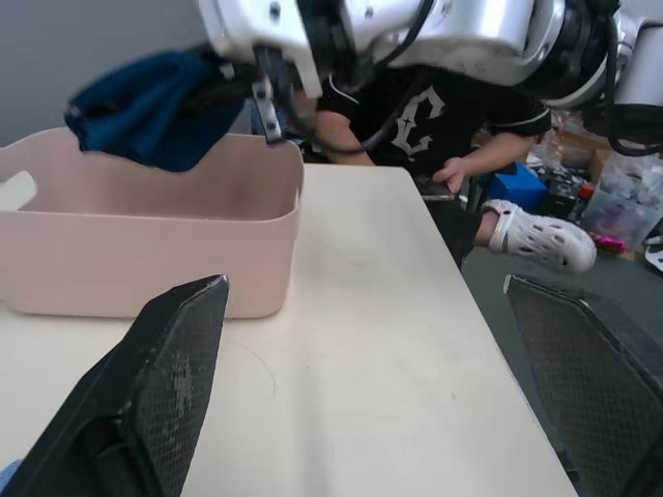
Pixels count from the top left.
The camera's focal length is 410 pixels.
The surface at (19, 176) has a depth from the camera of 13.3 inches.
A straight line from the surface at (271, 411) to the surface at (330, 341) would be 2.8 inches long.
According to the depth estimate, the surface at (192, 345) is 3.0 inches from the camera.
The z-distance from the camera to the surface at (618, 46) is 9.8 inches.
